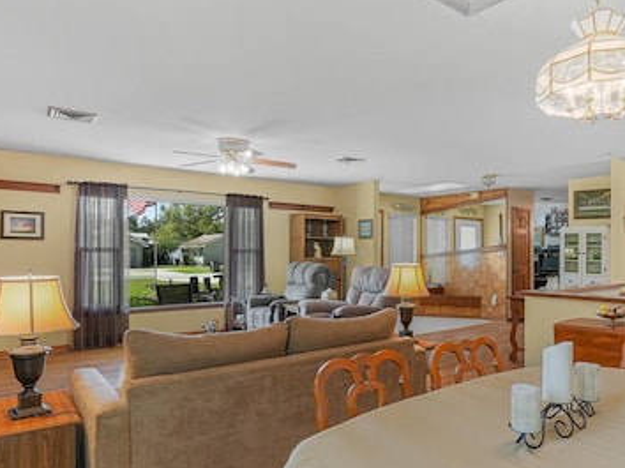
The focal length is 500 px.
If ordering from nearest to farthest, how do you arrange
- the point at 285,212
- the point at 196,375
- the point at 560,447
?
1. the point at 560,447
2. the point at 196,375
3. the point at 285,212

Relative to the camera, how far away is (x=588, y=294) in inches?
169

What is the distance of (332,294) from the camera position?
7373mm

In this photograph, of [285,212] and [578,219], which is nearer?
[578,219]

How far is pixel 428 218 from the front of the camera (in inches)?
410

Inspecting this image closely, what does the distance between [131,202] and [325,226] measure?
3003mm

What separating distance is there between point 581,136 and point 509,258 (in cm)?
461

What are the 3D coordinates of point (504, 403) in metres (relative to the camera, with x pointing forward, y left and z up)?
(1.74, -0.71, -0.63)

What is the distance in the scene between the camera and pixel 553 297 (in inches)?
171

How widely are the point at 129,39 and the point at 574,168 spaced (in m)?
5.76

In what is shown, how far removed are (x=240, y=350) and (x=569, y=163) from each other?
17.2 feet

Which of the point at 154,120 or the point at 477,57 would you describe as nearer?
the point at 477,57

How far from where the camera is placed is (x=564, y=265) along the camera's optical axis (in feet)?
23.4

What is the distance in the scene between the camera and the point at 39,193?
7078 mm

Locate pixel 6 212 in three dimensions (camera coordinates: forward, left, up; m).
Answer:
(6.93, 3.57, 0.24)

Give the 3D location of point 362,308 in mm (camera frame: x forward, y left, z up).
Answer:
(5492, -583, -822)

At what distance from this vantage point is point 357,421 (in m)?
1.65

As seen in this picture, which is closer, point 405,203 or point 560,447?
point 560,447

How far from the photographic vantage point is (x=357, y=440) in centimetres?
149

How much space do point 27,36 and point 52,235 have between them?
15.0 feet

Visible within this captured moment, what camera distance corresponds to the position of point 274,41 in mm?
2936

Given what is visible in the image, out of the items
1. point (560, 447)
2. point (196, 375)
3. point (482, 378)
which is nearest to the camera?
point (560, 447)

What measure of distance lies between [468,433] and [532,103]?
3058 millimetres
